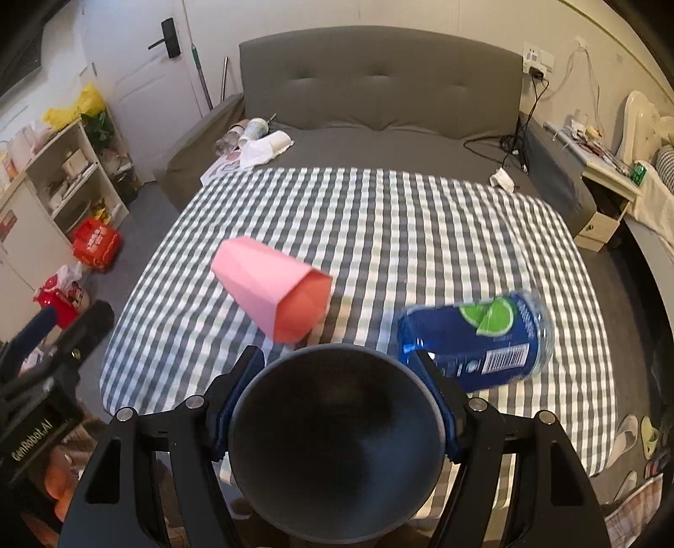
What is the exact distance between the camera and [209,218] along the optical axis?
0.315 metres

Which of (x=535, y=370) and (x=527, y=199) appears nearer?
(x=535, y=370)

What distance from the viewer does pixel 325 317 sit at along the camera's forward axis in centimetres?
22.2

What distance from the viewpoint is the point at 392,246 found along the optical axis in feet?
0.858

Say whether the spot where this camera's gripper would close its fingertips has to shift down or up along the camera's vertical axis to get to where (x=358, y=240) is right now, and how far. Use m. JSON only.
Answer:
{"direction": "up", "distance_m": 0.081}

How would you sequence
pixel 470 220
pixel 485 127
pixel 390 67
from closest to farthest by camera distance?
1. pixel 470 220
2. pixel 390 67
3. pixel 485 127

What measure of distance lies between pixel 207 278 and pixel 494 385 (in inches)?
11.06

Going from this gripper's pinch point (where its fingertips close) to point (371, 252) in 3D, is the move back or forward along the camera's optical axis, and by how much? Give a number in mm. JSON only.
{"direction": "forward", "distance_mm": 129}

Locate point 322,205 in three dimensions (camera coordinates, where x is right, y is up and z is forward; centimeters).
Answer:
(-1.7, 9.3, 30.6)

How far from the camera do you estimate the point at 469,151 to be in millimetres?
763

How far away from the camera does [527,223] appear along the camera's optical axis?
10.89 inches

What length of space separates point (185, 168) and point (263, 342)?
795mm

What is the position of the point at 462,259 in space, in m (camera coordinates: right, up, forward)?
(0.131, 0.024, 0.247)

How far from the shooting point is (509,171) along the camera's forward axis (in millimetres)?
688

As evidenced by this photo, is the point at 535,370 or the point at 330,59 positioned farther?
the point at 330,59

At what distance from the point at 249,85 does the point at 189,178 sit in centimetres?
50.1

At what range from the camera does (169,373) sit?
0.637 ft

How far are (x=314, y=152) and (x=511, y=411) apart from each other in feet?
2.810

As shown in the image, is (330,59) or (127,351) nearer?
(127,351)

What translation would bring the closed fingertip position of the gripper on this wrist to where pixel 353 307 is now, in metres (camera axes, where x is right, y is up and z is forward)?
(0.013, 0.015, 0.096)

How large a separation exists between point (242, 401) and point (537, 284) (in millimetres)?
294

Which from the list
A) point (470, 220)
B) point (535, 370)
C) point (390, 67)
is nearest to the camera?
point (535, 370)

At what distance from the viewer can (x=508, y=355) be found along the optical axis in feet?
0.427

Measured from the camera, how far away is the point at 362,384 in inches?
3.43

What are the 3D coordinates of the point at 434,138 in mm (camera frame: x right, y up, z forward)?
(368, 540, 818)

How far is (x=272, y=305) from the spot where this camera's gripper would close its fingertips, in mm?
59

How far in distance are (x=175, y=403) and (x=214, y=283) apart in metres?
0.129
